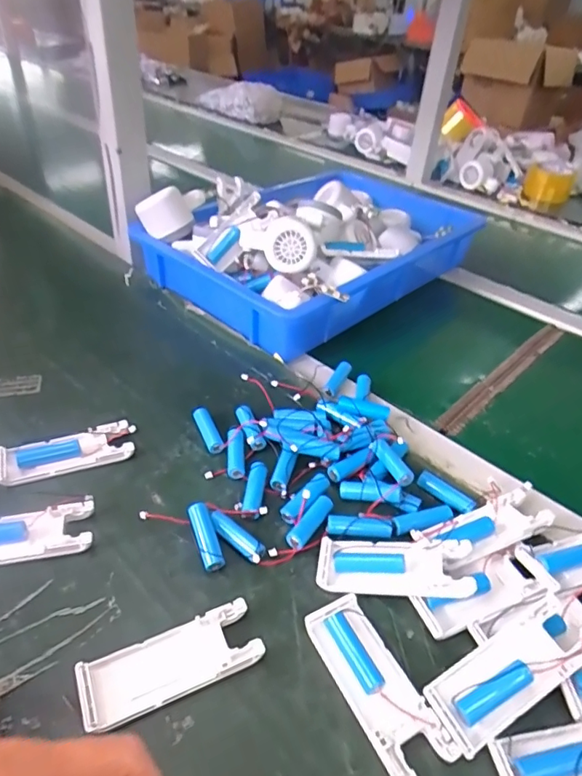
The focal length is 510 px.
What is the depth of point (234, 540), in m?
0.371
